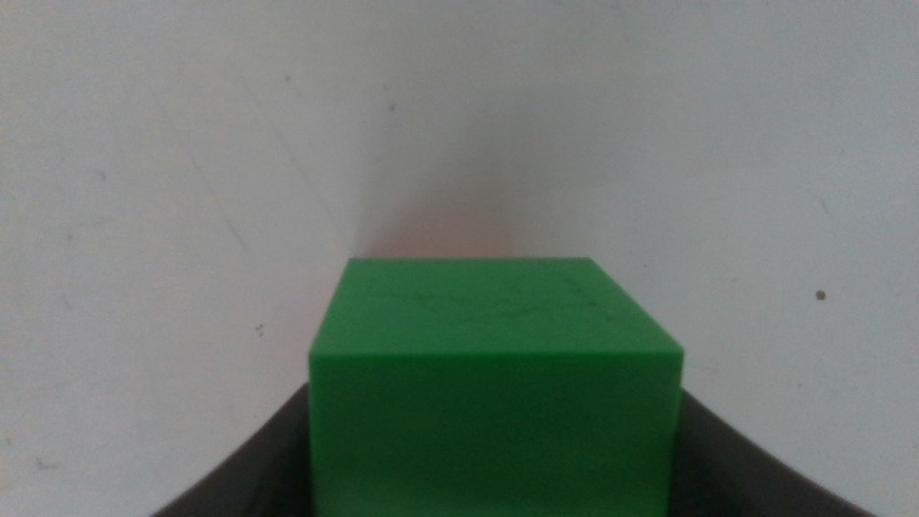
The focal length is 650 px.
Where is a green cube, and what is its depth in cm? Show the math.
Position in the image: (494, 375)
Edge pixels: (310, 387), (681, 387)
Size in pixels = 681 - 310 = 371 px
Real size ~ 5.8 cm
Depth = focal length * real size / size in pixels = 650 * 5.8 / 371 = 10.2 cm
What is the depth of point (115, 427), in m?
0.19
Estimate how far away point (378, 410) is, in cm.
10.0
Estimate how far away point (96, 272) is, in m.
0.18
